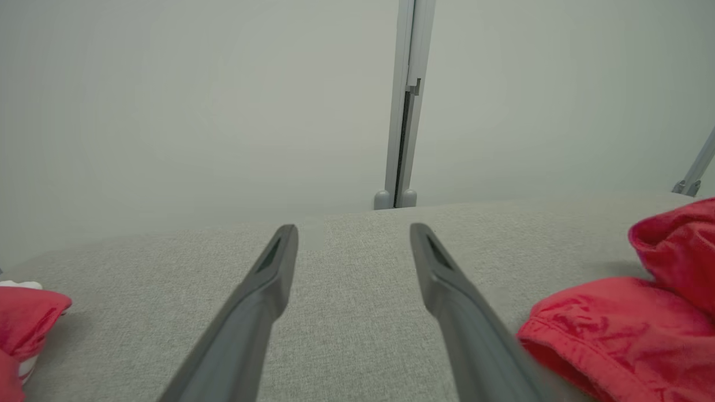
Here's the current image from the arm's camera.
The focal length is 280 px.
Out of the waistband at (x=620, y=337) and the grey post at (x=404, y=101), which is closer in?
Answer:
waistband
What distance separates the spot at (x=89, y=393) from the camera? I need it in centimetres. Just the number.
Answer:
16.5
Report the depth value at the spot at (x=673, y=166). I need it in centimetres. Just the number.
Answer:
86.3
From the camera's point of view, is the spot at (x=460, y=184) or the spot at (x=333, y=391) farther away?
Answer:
spot at (x=460, y=184)
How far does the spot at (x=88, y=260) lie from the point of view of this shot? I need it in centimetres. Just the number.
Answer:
29.5
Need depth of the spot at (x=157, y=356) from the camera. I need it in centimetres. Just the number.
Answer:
19.0
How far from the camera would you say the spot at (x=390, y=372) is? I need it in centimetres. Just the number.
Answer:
17.9
